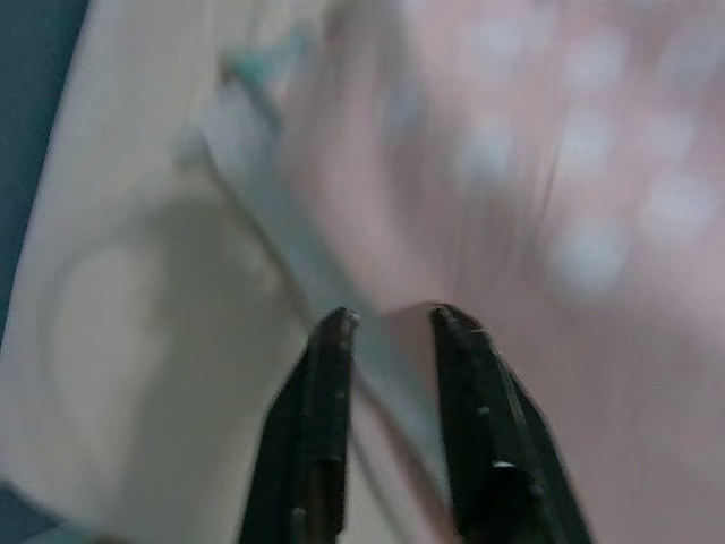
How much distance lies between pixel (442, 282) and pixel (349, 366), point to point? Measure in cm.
My estimate is 3.4cm.
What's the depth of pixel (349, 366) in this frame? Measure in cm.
Looks like 8.8cm.
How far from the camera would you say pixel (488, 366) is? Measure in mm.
Roughly 83mm from the viewpoint.
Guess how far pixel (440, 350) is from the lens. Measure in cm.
About 10.1cm from the camera.
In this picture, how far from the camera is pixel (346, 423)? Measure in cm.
I'd estimate 7.6cm.
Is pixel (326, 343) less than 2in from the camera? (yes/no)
no
